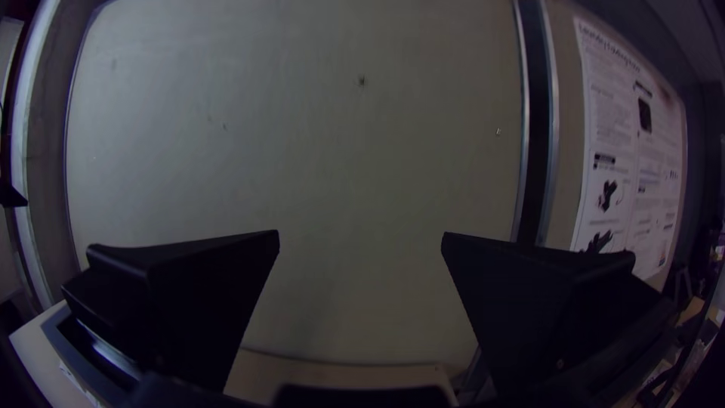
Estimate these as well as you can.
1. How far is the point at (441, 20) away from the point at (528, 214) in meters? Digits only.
0.486
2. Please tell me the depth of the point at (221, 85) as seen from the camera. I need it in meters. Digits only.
0.495
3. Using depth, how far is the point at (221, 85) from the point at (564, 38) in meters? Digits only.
0.872
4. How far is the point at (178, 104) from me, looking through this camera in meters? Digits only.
0.494
